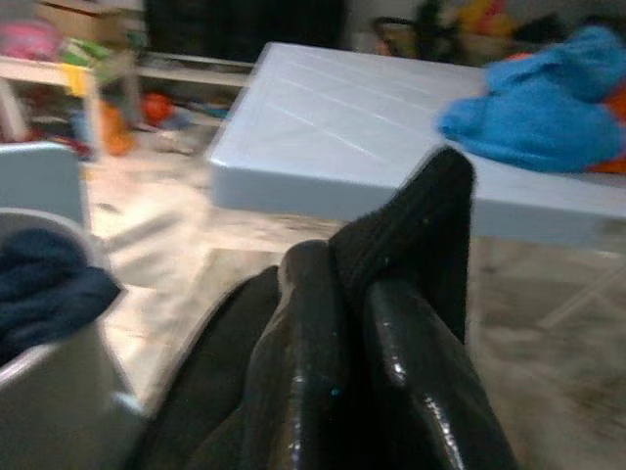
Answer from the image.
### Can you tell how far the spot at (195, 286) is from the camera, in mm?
1176 millimeters.

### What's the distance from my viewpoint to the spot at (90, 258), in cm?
44.0 centimeters.

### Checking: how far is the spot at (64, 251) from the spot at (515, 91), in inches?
21.1 inches.

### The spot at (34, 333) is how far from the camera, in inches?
13.1 inches.

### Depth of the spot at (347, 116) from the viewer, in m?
0.483 meters.

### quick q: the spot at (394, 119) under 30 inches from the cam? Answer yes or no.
Yes.

